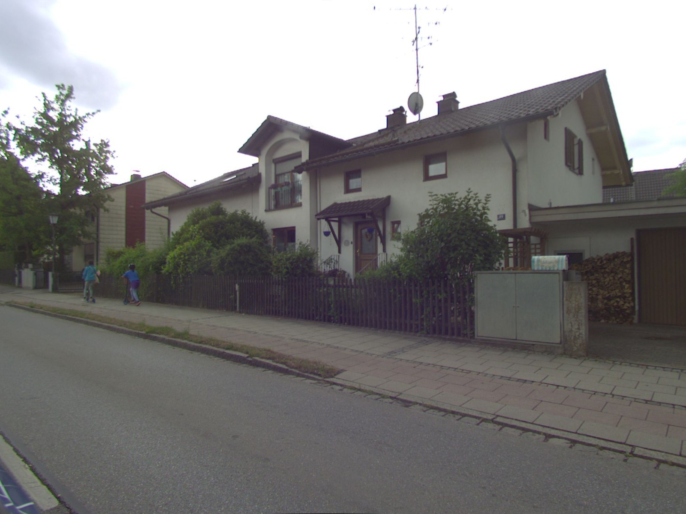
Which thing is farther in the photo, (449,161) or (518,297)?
(449,161)

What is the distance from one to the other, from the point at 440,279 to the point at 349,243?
7.09 meters

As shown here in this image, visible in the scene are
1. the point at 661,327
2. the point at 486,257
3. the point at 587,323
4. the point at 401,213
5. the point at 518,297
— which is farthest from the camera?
the point at 401,213

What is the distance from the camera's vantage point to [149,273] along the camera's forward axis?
50.7 feet

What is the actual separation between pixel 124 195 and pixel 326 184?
22.7 metres

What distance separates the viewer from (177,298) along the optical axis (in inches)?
553

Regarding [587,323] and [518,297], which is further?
[518,297]

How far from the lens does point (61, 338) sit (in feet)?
28.5

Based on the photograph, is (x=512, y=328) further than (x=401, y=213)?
No

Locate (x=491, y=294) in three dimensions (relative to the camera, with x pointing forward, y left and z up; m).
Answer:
(7.21, -2.47, -0.61)

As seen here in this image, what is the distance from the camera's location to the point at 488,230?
7.87m

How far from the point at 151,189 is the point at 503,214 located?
29538 millimetres

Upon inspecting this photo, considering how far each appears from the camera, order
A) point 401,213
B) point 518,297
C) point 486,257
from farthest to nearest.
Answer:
point 401,213 → point 486,257 → point 518,297

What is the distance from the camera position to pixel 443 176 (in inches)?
501

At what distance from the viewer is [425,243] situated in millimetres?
8470

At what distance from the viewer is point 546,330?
6643mm

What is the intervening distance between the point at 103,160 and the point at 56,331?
23713 millimetres

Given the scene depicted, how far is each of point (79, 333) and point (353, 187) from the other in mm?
9450

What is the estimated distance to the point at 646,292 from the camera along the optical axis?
10.7 metres

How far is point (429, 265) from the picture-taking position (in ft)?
26.9

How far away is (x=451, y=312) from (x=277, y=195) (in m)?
11.1

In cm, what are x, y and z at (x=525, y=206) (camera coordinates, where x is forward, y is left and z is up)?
(1115, -467, 126)

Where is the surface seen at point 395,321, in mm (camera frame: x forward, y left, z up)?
(8441, -1038, -1222)
